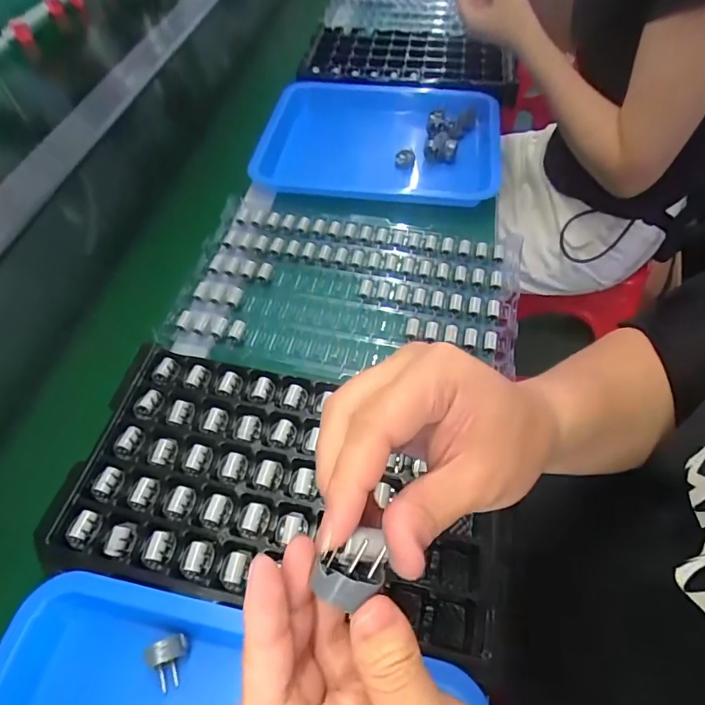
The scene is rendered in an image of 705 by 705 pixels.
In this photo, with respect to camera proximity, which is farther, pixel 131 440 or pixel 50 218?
pixel 50 218

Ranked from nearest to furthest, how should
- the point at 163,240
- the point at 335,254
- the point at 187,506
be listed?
the point at 187,506 < the point at 335,254 < the point at 163,240

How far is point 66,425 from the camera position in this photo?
148.5 cm

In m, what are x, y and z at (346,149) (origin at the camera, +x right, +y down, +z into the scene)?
(-0.012, -0.382, 0.858)

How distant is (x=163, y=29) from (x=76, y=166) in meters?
0.74

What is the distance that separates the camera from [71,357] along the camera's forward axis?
1485 millimetres

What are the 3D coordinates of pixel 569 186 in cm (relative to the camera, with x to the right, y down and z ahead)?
(34.5, -26.5, 72.8)

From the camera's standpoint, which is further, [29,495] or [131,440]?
[29,495]

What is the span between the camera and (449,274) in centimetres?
52.7

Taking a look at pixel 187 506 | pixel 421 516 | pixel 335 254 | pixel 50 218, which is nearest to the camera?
pixel 421 516

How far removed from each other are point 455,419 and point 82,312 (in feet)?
5.31

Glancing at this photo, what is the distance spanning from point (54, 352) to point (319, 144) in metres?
1.11

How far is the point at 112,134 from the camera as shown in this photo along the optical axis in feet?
4.72

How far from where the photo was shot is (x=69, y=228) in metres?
1.40

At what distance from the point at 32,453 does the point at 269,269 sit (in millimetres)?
1270

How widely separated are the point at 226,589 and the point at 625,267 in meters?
0.78

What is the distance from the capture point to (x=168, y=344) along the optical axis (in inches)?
18.47

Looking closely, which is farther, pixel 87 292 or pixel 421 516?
pixel 87 292

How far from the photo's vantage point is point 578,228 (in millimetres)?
736

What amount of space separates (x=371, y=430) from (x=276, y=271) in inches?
15.09

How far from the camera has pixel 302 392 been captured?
17.04 inches

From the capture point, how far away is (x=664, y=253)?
80.9 centimetres

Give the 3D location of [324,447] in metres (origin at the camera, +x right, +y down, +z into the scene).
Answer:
(-0.012, 0.041, 0.198)
